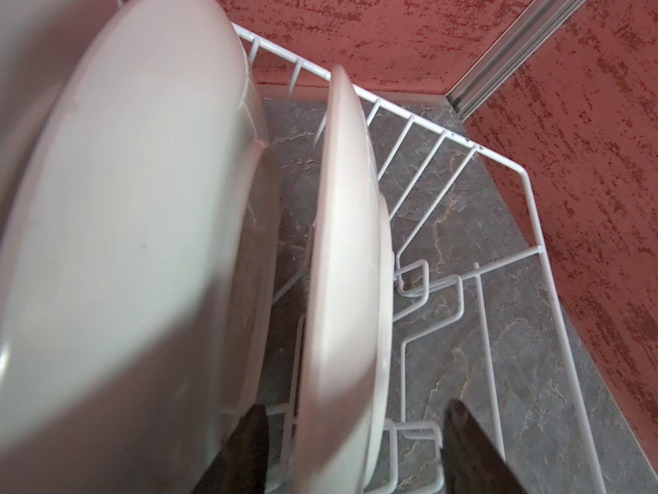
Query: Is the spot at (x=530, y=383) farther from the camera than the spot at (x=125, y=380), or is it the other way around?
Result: spot at (x=530, y=383)
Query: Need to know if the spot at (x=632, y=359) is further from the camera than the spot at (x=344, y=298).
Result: Yes
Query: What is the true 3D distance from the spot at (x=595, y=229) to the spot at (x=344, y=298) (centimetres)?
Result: 47.8
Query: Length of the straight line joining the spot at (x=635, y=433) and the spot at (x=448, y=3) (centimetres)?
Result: 50.3
